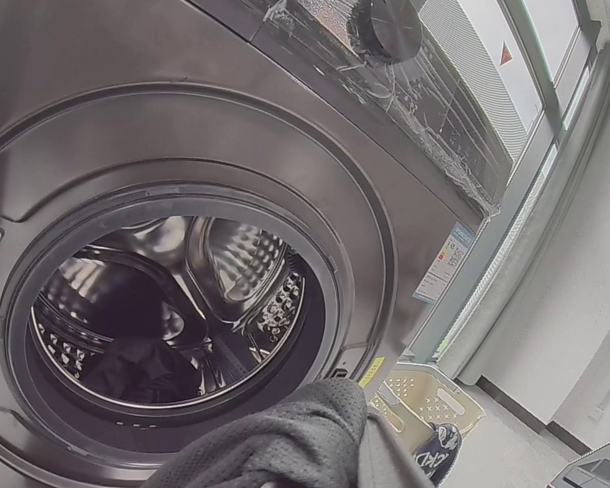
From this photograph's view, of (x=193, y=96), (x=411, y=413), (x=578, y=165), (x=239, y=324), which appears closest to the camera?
(x=193, y=96)

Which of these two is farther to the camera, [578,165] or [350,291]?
[578,165]

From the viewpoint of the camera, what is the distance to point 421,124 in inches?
10.53

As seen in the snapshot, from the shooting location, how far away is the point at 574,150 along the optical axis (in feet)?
5.518

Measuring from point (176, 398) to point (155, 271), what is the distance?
0.685 ft

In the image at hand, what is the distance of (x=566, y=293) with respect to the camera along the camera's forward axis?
1.714 metres

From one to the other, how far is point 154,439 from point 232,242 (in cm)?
34.5

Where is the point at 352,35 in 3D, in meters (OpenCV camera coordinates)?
(0.031, -0.152, 0.207)

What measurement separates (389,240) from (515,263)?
6.452 feet

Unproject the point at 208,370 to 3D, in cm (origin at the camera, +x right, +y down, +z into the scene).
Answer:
(-17.3, 22.3, 54.4)

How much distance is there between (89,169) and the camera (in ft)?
0.612

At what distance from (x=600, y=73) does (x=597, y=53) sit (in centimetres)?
22.8

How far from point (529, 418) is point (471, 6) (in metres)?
2.461

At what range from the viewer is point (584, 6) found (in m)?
1.418

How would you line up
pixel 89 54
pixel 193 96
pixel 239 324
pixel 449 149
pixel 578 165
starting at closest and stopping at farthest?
pixel 89 54
pixel 193 96
pixel 449 149
pixel 239 324
pixel 578 165

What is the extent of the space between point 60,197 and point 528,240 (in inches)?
89.42

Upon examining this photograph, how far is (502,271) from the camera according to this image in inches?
73.29

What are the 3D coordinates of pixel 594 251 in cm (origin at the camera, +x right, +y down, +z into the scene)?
(189.8, 6.0, 163.7)

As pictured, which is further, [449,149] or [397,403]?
[397,403]

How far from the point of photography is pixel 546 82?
60.17 inches

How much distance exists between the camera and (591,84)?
160.4 cm

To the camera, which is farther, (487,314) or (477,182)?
(487,314)

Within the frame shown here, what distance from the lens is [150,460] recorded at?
0.995 ft
